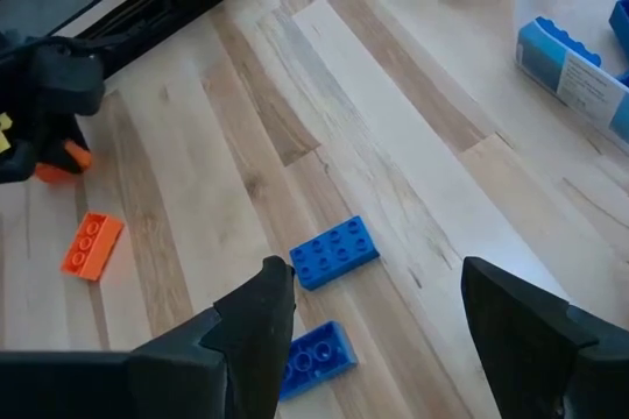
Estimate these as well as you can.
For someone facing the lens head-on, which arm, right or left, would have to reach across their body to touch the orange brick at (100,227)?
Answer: Left
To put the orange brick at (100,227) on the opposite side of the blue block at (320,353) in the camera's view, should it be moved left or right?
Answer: Right
